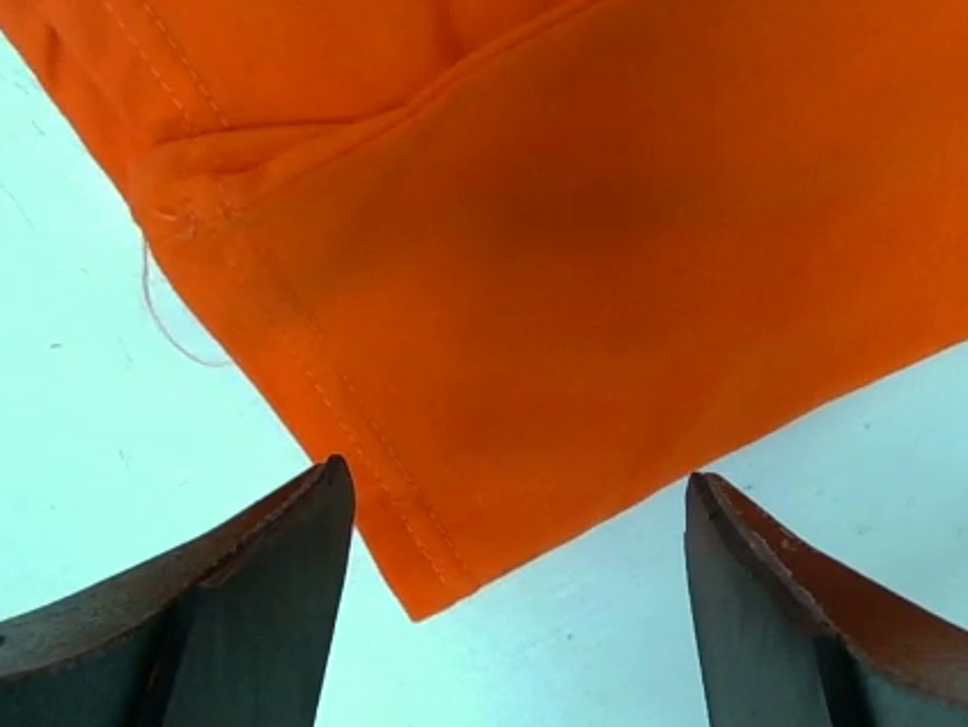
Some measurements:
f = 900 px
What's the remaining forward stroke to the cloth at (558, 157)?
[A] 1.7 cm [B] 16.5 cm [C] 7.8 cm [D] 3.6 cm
C

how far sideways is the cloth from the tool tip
Right 0.6 cm.

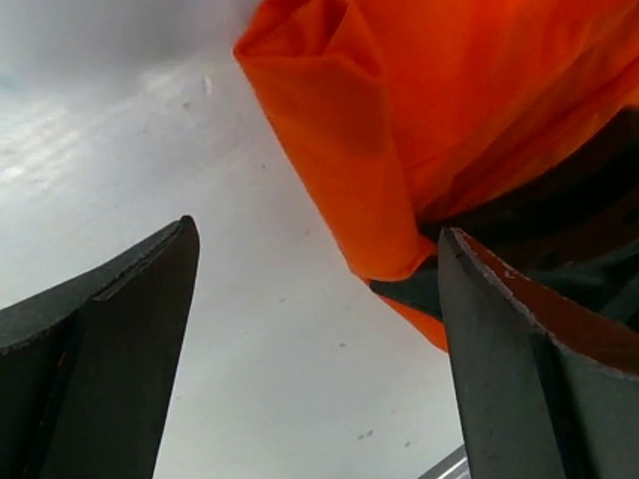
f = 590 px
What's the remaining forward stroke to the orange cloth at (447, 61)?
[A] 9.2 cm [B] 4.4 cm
A

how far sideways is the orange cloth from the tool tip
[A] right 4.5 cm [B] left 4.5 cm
A

